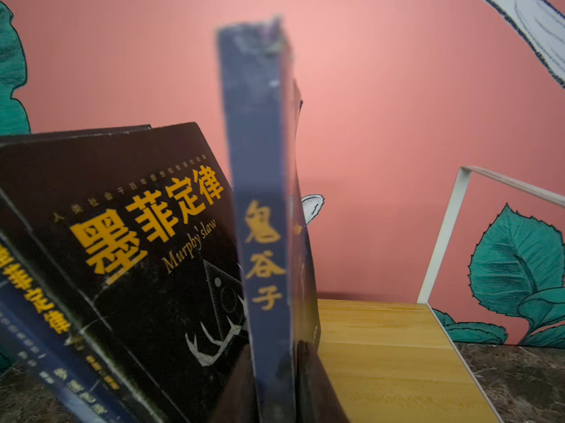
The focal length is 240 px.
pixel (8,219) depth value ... 8cm
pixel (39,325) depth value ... 8cm
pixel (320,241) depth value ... 45cm
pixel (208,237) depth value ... 16cm
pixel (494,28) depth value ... 32cm
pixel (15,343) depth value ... 8cm
